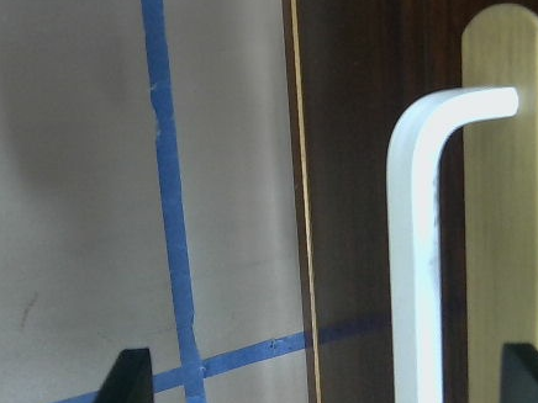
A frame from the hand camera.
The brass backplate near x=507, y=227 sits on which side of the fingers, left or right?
Right.
